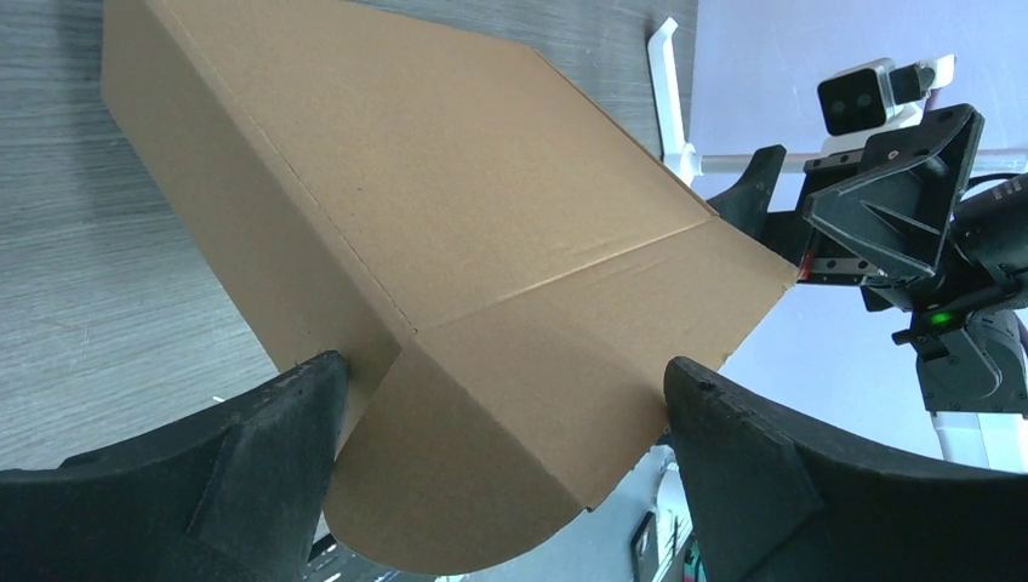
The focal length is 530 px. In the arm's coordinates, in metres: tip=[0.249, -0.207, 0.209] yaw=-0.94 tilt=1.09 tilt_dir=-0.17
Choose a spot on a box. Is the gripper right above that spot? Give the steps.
Box: at (444, 230)
Where the gripper would land: (505, 356)
Error right in the picture ≈ 0.003 m
Error up in the picture ≈ 0.033 m
Picture right, in the arm's axes = (cos(yaw), sin(yaw)) = (cos(-0.94), sin(-0.94)) = (0.590, -0.808)
Picture up, in the arm's axes = (-sin(yaw), cos(yaw)) = (0.808, 0.590)
Move = error right * picture right + error up * picture up = 0.003 * (0.590, -0.808) + 0.033 * (0.808, 0.590) = (0.028, 0.017) m
Goal = tip + move = (0.249, -0.207) + (0.028, 0.017) = (0.277, -0.190) m
Length of the move = sqrt(0.028^2 + 0.017^2) = 0.033 m
Lined up (within 0.02 m)? 0.033 >= 0.02, so no
